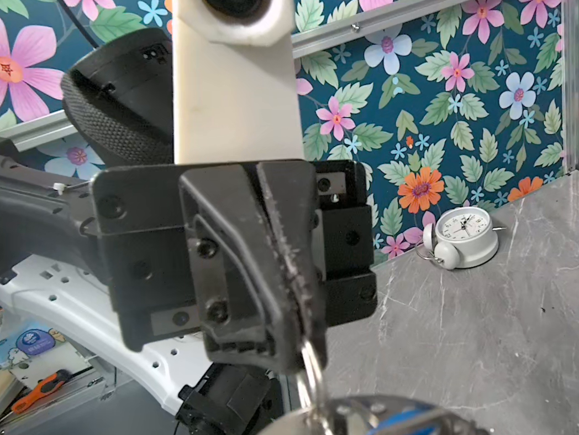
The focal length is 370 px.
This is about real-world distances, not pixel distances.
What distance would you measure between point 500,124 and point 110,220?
30.21 inches

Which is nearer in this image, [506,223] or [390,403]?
[390,403]

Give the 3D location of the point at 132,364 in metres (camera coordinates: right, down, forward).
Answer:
(-0.147, 0.141, 0.436)

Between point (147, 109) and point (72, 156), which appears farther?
point (72, 156)

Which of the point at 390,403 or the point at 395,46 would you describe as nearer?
the point at 390,403

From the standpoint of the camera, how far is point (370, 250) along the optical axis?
175 mm

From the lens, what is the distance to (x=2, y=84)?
632 mm

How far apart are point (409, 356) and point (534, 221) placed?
35.5 cm

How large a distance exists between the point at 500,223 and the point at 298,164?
644 millimetres

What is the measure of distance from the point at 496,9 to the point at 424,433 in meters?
0.761

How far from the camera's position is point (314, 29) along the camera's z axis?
0.614 meters

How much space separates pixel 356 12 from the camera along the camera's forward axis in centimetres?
61.8

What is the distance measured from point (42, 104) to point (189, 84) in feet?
1.889

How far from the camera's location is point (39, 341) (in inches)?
31.64

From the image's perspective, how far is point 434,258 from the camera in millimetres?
647

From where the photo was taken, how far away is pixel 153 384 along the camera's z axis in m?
0.431

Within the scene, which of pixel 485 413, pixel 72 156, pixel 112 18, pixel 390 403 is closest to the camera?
pixel 390 403

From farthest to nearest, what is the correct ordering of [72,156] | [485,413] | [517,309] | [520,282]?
1. [72,156]
2. [520,282]
3. [517,309]
4. [485,413]

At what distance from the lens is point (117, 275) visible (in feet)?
0.504

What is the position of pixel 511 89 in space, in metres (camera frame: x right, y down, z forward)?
(0.448, -0.250, 0.677)

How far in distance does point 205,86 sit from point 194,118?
1.2 centimetres

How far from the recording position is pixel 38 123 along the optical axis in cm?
62.6

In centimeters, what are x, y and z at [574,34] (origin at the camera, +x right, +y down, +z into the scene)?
(55.2, -34.4, 62.0)
